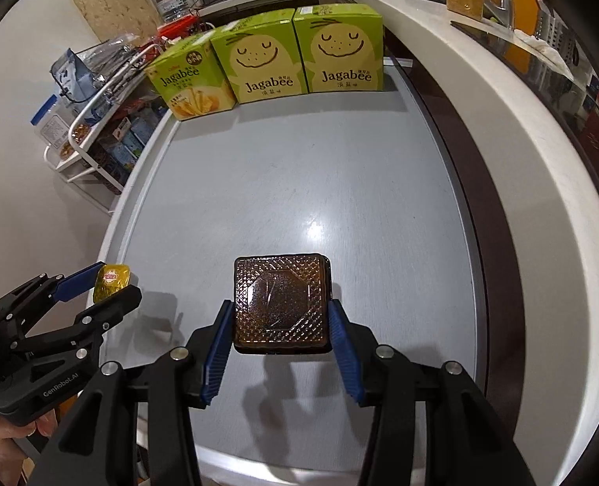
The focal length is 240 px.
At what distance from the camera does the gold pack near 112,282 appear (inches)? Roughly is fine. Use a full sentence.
From the lens, the gold pack near 112,282 is about 5 inches away.
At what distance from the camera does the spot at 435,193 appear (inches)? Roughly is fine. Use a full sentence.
From the lens, the spot at 435,193 is about 8 inches away.
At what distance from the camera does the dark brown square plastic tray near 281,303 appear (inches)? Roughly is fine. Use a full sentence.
From the lens, the dark brown square plastic tray near 281,303 is about 4 inches away.
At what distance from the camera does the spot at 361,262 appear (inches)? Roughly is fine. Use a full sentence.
From the lens, the spot at 361,262 is about 7 inches away.
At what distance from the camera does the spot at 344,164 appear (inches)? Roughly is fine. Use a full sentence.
From the lens, the spot at 344,164 is about 9 inches away.
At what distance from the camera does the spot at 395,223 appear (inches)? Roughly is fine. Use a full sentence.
From the lens, the spot at 395,223 is about 7 inches away.
